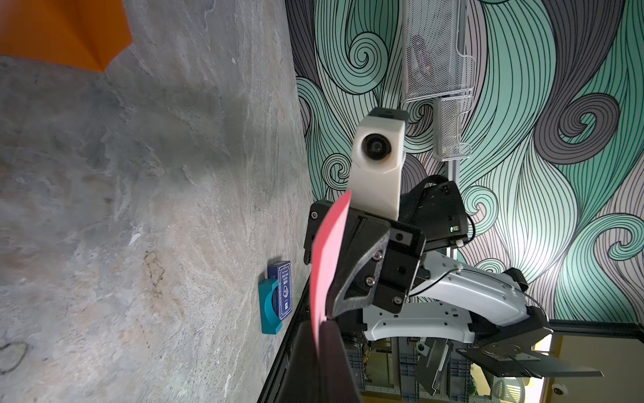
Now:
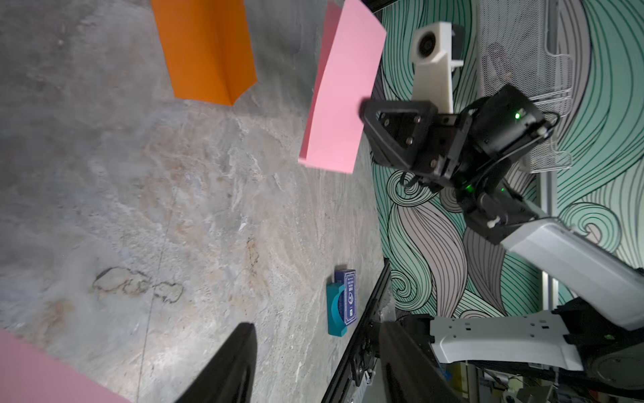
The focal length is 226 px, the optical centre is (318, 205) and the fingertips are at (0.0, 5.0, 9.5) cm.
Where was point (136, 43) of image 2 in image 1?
out of view
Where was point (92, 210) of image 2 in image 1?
out of view
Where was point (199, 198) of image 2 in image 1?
[49, 210]
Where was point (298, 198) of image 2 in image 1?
[219, 193]
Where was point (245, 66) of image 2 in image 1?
[115, 18]
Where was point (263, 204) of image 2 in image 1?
[167, 205]
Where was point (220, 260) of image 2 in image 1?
[99, 289]
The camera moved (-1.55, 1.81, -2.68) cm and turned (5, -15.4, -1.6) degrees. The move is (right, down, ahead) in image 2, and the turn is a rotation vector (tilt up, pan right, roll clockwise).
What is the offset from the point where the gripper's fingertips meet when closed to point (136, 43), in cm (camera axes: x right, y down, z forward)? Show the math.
Same point in image 1: out of view, so can't triangulate
Estimated depth ≈ 16.8 cm
Right of the camera ≈ -13.5 cm
Down from the camera ≈ -11.3 cm
From the fingertips = (right, down, depth) - fingertips = (-13.5, -11.3, 16.8) - (0.0, 5.0, 9.5) = (-13.5, -16.3, 7.3) cm
Between the fingers? no
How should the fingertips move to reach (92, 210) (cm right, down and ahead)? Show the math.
Same point in image 1: out of view, so can't triangulate
Estimated depth ≈ 14.0 cm
Right of the camera = (x - centre x) * depth / focal length = (92 - 318) * 14.0 / 226 = -14.0 cm
Down from the camera = (y - centre y) * depth / focal length = (210 - 205) * 14.0 / 226 = 0.3 cm
From the fingertips = (right, down, depth) - fingertips = (-14.0, 0.3, 14.0) - (0.0, 5.0, 9.5) = (-14.0, -4.7, 4.5) cm
Between the fingers? no
